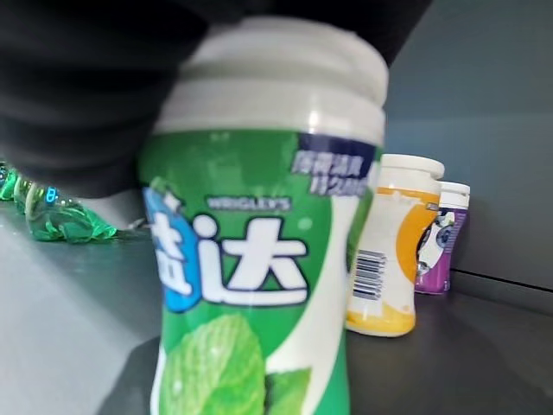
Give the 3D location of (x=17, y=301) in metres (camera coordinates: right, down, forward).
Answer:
(-0.141, 0.046, 0.156)

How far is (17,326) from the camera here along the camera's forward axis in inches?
5.14

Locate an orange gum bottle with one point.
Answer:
[391,252]

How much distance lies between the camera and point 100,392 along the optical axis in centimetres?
9.4

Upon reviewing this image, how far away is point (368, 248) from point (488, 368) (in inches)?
3.06

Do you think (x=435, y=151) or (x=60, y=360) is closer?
(x=60, y=360)

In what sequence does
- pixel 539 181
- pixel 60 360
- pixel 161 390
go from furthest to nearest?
1. pixel 539 181
2. pixel 60 360
3. pixel 161 390

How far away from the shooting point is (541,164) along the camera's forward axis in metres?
0.218

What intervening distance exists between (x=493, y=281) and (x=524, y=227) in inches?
2.04

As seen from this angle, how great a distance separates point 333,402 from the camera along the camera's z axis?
6.4 cm

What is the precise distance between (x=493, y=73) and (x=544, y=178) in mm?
102

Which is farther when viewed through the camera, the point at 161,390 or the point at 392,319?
the point at 392,319

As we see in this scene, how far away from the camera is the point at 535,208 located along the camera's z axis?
8.69 inches

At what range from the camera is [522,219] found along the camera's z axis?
0.226 meters

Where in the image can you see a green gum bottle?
(258, 258)

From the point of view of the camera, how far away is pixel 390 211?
145mm

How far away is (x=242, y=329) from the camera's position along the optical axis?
5.6 centimetres

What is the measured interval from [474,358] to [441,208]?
13.0 centimetres

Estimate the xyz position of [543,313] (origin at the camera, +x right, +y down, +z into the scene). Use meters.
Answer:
(0.223, 0.074, 0.214)
